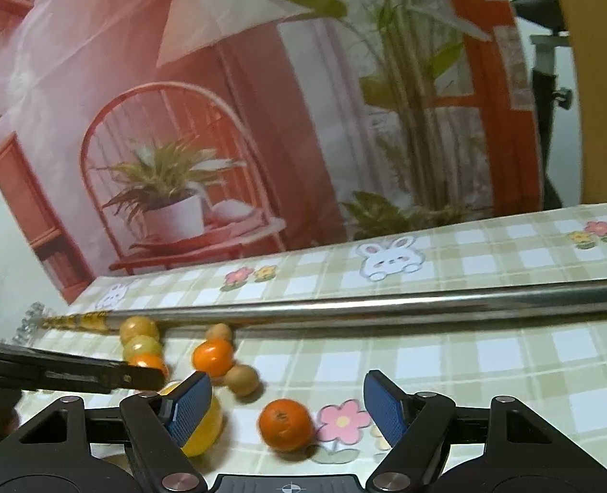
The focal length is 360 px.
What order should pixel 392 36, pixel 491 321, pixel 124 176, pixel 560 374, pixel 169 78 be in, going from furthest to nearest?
1. pixel 124 176
2. pixel 169 78
3. pixel 392 36
4. pixel 491 321
5. pixel 560 374

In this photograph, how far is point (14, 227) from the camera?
3.471ft

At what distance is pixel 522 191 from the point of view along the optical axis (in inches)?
22.44

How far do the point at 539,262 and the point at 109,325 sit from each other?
0.544 m

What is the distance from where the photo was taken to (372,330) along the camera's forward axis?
0.309m

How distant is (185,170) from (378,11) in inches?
18.14

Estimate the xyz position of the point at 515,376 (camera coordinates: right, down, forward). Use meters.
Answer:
(0.156, 0.089, 0.216)

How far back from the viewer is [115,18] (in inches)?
20.19

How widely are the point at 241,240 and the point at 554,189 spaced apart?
84.7 centimetres

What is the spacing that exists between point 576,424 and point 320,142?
1.831ft

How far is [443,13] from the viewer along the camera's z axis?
0.458 m

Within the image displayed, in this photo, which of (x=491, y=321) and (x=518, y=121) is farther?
(x=518, y=121)

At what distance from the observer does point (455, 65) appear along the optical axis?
1.635 feet

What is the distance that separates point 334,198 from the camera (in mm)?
664

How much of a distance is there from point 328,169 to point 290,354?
0.403 m

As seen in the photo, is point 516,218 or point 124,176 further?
point 124,176

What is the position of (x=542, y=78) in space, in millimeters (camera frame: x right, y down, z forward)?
(557, -414, 638)

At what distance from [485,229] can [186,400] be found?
1.332 feet

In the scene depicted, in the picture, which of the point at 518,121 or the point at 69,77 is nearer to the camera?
the point at 518,121

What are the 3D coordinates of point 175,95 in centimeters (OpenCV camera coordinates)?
(-23.1, -28.5, 59.3)

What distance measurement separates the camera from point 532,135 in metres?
0.521

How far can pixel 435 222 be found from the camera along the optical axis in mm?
642

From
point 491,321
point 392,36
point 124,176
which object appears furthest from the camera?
point 124,176
